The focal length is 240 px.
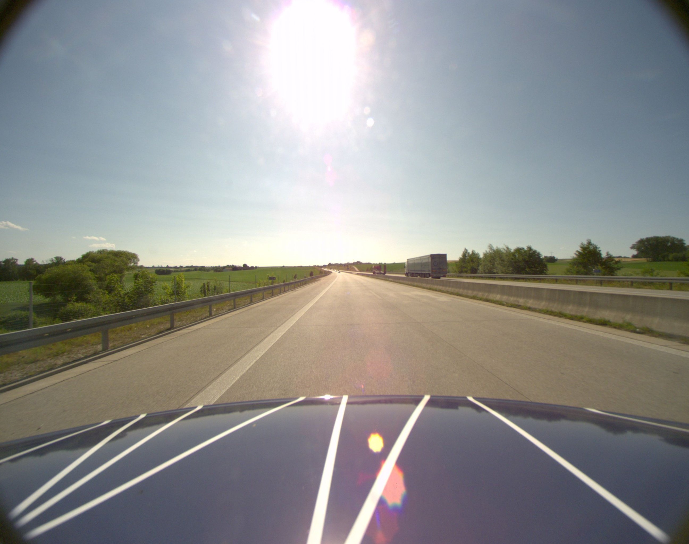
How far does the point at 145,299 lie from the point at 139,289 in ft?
1.93

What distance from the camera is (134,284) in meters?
15.4

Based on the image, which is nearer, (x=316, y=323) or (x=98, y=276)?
(x=316, y=323)

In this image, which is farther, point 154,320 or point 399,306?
point 399,306

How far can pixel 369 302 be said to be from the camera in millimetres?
12795

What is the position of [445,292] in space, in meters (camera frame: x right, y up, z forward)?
(6.58, -1.14, 15.96)

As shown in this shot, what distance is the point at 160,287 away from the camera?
52.1ft

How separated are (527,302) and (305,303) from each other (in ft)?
32.0

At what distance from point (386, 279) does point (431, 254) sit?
26.5 feet

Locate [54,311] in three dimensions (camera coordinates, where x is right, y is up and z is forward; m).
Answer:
(-52.51, -6.71, 43.64)

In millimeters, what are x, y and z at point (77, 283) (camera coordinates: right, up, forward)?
(-48543, -1558, 43735)

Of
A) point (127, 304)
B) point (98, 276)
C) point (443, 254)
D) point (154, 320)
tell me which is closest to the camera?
point (154, 320)

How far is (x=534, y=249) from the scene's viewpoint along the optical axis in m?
32.3

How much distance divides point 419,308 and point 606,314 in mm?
5441

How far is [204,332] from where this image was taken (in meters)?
7.18

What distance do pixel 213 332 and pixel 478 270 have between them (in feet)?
151

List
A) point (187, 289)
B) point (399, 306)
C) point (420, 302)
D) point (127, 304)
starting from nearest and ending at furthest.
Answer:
point (399, 306) → point (420, 302) → point (127, 304) → point (187, 289)

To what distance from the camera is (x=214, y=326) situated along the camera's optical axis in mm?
8129

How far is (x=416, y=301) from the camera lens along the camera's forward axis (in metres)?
12.3

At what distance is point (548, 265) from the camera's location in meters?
31.7

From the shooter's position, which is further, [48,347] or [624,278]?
[624,278]

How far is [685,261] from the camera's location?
17.2 metres

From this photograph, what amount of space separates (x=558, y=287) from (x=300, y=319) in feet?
70.6
